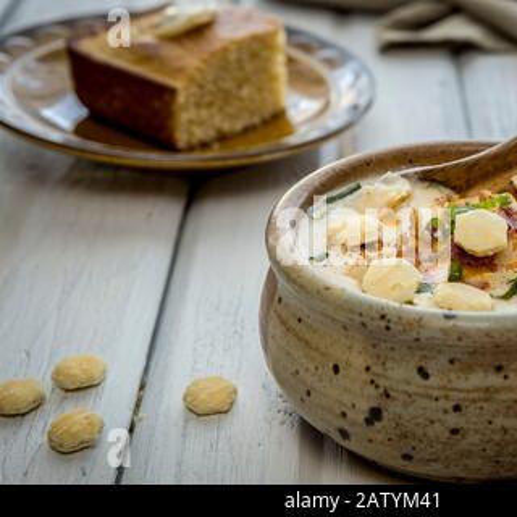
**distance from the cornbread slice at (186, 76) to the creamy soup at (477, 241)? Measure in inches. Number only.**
9.9

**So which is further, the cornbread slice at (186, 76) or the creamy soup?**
cornbread slice

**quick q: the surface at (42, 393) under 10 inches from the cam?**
No.

